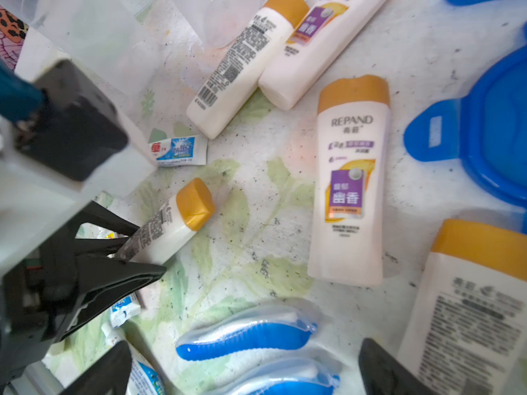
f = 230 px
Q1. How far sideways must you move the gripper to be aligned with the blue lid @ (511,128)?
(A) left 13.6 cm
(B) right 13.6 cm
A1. B

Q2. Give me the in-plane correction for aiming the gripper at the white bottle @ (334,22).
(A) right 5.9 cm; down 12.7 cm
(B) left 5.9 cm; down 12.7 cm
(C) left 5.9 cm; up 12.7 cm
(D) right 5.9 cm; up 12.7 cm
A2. D

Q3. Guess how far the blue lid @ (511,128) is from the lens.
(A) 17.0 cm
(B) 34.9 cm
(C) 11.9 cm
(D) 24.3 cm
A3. C

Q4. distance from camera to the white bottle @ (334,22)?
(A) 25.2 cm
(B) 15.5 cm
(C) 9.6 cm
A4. B

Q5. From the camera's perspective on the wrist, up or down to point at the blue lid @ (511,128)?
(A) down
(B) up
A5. B

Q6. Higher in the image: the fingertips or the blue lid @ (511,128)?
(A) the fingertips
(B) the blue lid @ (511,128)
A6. B

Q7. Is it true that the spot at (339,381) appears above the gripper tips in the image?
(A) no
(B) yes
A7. A

